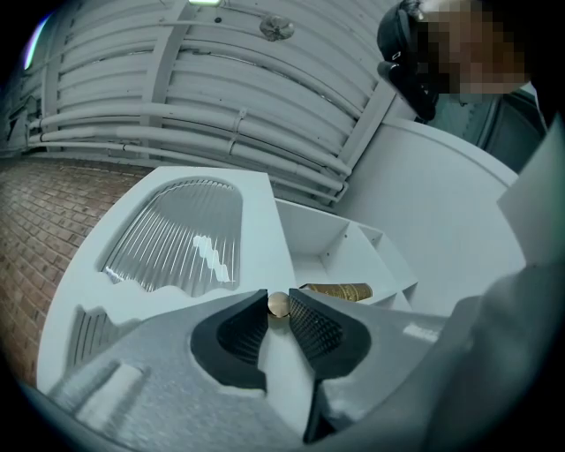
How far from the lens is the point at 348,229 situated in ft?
1.758

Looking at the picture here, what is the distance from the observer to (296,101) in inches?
37.05

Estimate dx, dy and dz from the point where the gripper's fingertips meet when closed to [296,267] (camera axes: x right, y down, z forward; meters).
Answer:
(0.064, 0.134, 0.439)

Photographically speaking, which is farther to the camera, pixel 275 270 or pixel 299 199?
pixel 299 199

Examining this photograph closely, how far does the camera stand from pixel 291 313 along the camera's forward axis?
0.335 ft

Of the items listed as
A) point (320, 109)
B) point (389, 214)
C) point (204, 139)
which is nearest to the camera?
point (204, 139)

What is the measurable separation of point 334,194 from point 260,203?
3.894 ft

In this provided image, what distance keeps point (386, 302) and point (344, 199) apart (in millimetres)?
1202

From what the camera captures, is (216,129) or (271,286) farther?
(216,129)

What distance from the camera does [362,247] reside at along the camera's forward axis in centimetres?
46.2

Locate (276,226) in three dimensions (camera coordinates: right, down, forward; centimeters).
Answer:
(-0.3, 0.3, 17.5)

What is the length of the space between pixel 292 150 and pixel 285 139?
9.4cm

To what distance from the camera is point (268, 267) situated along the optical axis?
139 mm

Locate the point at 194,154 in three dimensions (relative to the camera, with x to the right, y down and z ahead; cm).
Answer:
(-58.9, -48.2, 78.2)

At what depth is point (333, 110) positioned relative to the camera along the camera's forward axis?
102.1cm

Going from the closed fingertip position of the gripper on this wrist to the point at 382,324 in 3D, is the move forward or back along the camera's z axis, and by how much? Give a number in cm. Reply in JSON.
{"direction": "back", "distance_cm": 6.5}

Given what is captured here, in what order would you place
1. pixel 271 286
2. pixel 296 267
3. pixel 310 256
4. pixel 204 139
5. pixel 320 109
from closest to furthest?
pixel 271 286 < pixel 296 267 < pixel 310 256 < pixel 204 139 < pixel 320 109

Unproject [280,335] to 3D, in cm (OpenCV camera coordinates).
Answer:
(0.1, 10.1, 10.1)

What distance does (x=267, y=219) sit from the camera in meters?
0.183

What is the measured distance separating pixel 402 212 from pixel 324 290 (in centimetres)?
104.1

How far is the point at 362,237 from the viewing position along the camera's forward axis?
47.5cm

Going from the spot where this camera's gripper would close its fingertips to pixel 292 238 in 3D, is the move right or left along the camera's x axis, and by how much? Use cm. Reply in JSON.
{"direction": "right", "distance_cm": 4.6}

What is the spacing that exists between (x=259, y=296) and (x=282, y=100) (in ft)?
4.604

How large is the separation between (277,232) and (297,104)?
134.9 centimetres

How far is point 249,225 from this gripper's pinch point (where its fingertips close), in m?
0.090

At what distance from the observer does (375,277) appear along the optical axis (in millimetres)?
383
